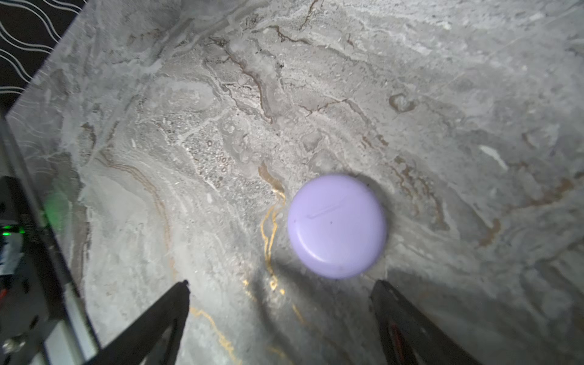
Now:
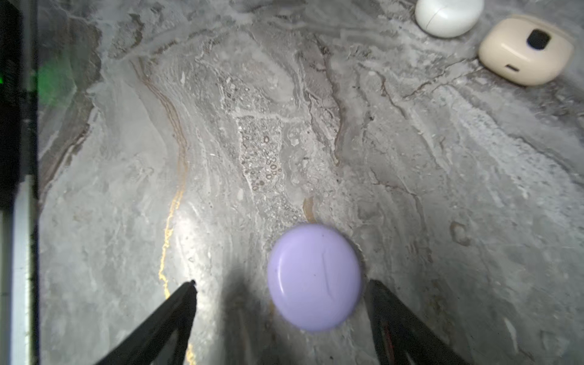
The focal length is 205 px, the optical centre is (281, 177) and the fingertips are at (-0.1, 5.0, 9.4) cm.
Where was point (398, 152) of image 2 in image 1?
[316, 76]
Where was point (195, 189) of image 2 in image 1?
[176, 217]
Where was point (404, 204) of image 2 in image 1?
[341, 113]
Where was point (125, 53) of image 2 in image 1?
[90, 155]
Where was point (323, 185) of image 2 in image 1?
[267, 146]
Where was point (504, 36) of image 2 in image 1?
out of view
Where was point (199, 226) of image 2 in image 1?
[191, 242]
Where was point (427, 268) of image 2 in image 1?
[385, 151]
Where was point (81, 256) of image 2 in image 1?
[123, 318]
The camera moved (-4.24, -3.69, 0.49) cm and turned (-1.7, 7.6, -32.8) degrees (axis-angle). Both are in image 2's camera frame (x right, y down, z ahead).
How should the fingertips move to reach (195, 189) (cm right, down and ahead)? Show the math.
In image 1: (176, 217)
Lens distortion: small
With the camera's turn undone = (176, 217) rotated by (1.7, -7.6, 32.8) degrees = (137, 138)
Disparity in x = 137 - 195 = -58 px
Pixels from centre = 137 - 281 = -144 px
Depth = (focal length * move right - pixels from centre * move ahead) / disparity = (205 * (-4.24) - (-144) * 0.49) / (-58) = (-869.2 - (-70.56)) / (-58) = -798.64 / (-58) = 13.8 cm
Right of the camera = (x - centre x) * depth / focal length = (195 - 281) * 13.8 / 205 = -5.8 cm
Down from the camera = (y - centre y) * depth / focal length = (189 - 177) * 13.8 / 205 = 0.8 cm
Offset = (right, down, depth) - fingertips = (-5.8, 0.8, 13.8) - (-0.1, 5.0, 9.4) = (-5.7, -4.2, 4.4) cm
Would closing now pinch that exact spot? no
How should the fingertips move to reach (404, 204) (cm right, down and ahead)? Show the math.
In image 1: (341, 113)
Lens distortion: small
With the camera's turn undone = (341, 113) rotated by (1.7, -7.6, 32.8) degrees = (340, 143)
Disparity in x = 340 - 404 = -64 px
Pixels from centre = 340 - 281 = 59 px
Depth = (focal length * move right - pixels from centre * move ahead) / disparity = (205 * (-4.24) - 59 * 0.49) / (-64) = (-869.2 - 28.91) / (-64) = -898.11 / (-64) = 14.0 cm
Right of the camera = (x - centre x) * depth / focal length = (404 - 281) * 14.0 / 205 = 8.4 cm
Down from the camera = (y - centre y) * depth / focal length = (204 - 177) * 14.0 / 205 = 1.8 cm
Offset = (right, down, depth) - fingertips = (8.4, 1.8, 14.0) - (-0.1, 5.0, 9.4) = (8.5, -3.2, 4.6) cm
Would closing now pinch that exact spot? no
